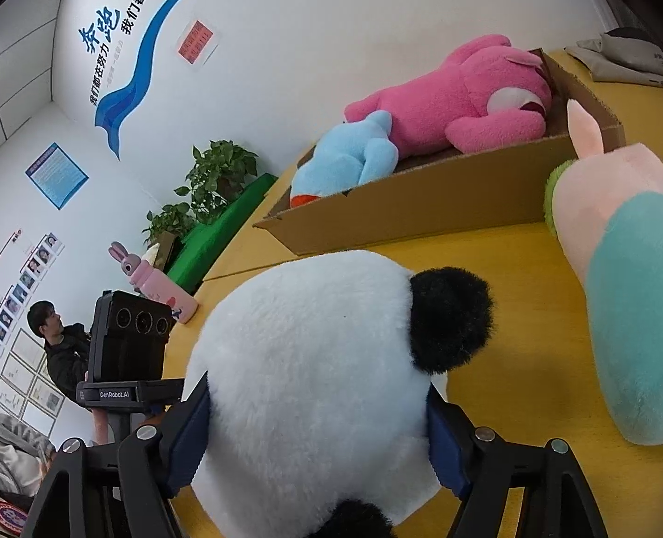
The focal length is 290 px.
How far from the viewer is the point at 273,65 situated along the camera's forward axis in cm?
92.5

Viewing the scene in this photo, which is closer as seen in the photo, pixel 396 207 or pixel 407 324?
pixel 407 324

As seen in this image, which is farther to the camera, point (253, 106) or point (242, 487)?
point (253, 106)

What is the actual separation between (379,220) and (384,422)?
250mm

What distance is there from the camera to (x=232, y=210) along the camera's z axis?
1270 millimetres

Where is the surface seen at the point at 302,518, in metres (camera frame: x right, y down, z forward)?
(-0.008, 0.085, 0.071)

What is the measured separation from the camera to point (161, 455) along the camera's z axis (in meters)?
0.056

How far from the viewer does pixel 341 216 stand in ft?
1.079

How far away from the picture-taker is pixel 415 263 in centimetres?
28.8

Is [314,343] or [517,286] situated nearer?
[314,343]

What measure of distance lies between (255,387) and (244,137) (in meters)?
1.442

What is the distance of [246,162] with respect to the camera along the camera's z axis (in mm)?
1316

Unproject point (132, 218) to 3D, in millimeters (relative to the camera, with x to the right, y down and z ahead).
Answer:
(-1611, -460, 1937)

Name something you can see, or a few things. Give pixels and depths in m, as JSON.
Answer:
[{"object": "panda plush", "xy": [313, 377], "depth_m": 0.087}]

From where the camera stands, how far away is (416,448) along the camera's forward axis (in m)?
0.085

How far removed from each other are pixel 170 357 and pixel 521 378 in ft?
2.114

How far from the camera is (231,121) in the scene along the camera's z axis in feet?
3.994

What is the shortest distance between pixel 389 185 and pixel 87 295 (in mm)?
2460
